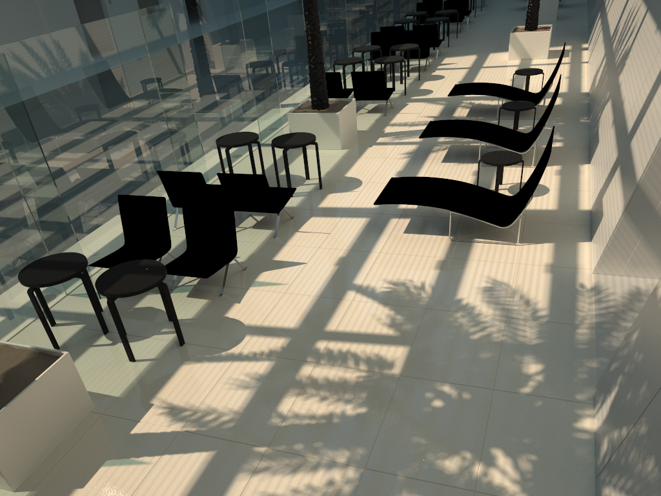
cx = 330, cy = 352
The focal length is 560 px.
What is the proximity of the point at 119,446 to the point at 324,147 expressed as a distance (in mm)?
7515

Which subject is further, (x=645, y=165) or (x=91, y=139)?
(x=91, y=139)

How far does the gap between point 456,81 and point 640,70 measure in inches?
286

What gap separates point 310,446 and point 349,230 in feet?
12.9

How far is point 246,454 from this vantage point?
452 centimetres

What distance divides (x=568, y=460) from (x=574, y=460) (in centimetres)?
4

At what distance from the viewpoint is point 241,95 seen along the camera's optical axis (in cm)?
1008

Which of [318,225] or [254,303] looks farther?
[318,225]

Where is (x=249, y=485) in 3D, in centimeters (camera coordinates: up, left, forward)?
(-101, 61, 426)

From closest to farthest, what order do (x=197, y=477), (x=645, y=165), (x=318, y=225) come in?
(x=197, y=477)
(x=645, y=165)
(x=318, y=225)

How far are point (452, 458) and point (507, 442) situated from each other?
1.52 feet

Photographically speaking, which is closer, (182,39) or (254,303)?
(254,303)

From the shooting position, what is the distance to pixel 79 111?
669 centimetres

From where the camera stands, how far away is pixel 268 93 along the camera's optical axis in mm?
10397

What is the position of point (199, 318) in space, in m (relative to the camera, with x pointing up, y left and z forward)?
(0.38, 1.44, 6.21)

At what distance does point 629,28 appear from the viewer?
9120 millimetres

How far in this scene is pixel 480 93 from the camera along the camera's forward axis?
10875mm

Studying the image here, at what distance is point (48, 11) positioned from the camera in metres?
19.8

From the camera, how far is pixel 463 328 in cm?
561

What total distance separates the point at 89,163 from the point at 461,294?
4796 millimetres

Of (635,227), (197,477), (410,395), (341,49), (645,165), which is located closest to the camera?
(197,477)

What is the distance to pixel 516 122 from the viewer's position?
9.72 metres

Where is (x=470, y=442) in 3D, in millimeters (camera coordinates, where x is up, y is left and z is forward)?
(-703, -1093, 4402)
